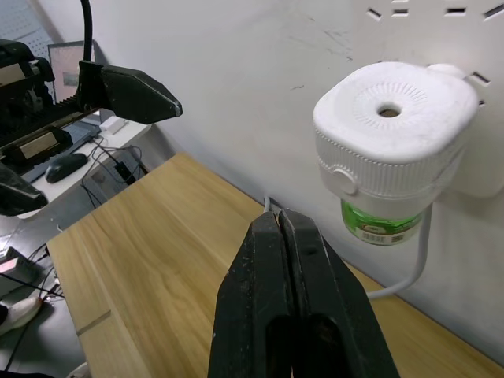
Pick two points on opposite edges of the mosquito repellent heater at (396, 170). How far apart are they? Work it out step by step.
True size ≈ 8.8 cm
Edge pixels: (396, 62), (396, 243)
Size in the image = 243 − 62 = 181 px
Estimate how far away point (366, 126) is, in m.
0.118
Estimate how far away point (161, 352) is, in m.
0.332
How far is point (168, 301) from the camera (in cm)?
37.6
